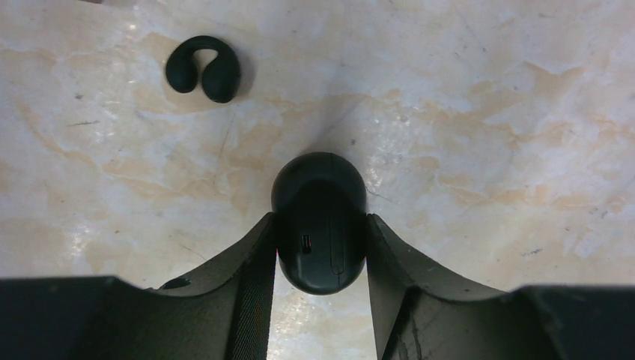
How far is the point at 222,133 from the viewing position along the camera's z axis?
0.445 feet

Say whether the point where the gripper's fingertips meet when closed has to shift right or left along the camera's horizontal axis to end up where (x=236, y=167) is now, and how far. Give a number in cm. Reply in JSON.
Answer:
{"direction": "left", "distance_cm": 3.8}

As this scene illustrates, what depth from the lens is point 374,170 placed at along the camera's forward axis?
5.84 inches

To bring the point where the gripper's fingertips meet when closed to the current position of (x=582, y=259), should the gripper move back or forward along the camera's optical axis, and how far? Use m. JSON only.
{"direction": "forward", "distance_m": 0.032}

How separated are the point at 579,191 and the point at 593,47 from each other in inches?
2.75

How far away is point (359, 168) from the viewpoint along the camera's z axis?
147mm

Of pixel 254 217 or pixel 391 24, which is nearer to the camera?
pixel 391 24

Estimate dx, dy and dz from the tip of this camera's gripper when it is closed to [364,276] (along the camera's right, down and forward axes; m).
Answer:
(0.022, 0.032, 0.023)

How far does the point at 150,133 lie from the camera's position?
13.3 cm

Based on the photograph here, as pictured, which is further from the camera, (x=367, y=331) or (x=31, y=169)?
(x=367, y=331)

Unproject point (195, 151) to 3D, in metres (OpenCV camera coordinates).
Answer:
(-0.054, -0.012, 0.138)

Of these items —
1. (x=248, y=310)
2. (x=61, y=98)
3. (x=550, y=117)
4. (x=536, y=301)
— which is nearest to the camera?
(x=536, y=301)

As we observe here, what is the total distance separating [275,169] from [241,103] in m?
0.03

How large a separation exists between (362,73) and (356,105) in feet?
0.04

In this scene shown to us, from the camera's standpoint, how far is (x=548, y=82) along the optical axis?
13.9 cm

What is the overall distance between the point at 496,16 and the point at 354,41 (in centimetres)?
5.8

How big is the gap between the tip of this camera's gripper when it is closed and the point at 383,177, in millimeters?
35

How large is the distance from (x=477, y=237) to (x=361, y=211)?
7.6cm

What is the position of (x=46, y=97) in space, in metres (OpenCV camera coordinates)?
(-0.107, -0.032, 0.124)

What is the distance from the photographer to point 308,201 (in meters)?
0.12

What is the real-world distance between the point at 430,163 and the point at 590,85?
0.08 meters

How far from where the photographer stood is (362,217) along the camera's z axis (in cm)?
13.5

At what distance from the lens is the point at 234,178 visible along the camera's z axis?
0.14 metres

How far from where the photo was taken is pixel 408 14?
124 mm

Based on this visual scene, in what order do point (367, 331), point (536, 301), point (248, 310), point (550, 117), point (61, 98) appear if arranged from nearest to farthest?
1. point (536, 301)
2. point (248, 310)
3. point (61, 98)
4. point (550, 117)
5. point (367, 331)

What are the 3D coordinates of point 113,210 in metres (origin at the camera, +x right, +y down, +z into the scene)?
(-0.094, 0.014, 0.145)

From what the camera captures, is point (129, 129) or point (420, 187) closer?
point (129, 129)
